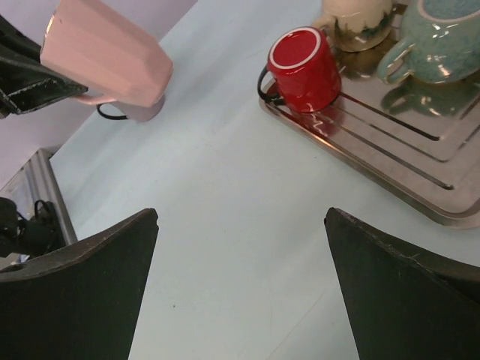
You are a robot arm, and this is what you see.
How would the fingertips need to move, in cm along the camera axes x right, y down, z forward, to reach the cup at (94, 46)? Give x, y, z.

(-13.9, -14.4, 12.3)

